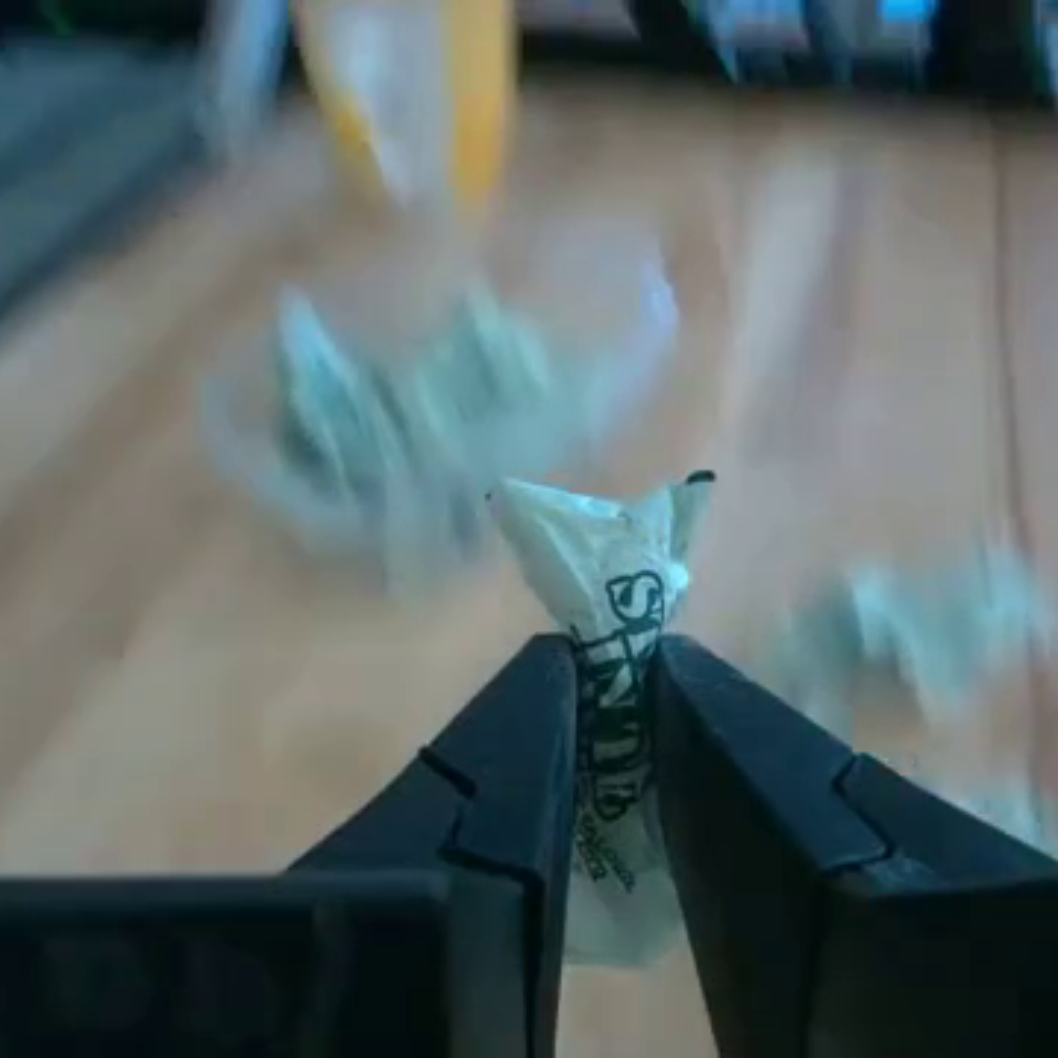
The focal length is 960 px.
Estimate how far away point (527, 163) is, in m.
0.471
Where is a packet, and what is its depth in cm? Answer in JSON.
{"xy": [601, 548], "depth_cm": 11.4}
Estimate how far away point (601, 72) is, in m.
0.530
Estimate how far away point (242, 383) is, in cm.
28.2
